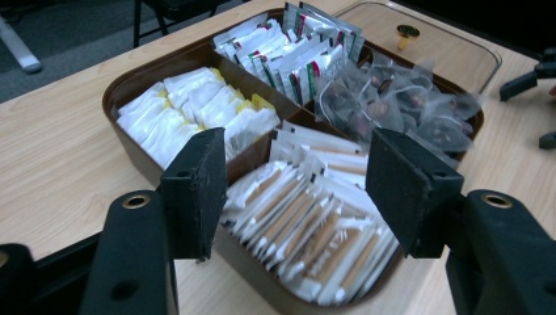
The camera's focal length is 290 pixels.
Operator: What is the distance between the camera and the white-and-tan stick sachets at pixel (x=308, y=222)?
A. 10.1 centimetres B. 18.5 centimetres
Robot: B.
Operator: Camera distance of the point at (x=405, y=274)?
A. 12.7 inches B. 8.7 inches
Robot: B.
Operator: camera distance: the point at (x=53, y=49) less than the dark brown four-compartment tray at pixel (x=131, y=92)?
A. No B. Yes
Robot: A.
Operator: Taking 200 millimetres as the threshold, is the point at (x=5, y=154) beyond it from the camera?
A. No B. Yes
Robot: B.
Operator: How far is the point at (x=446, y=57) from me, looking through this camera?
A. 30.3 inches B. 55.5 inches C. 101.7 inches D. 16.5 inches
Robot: D.
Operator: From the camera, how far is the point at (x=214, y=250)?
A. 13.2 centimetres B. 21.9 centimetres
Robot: B.
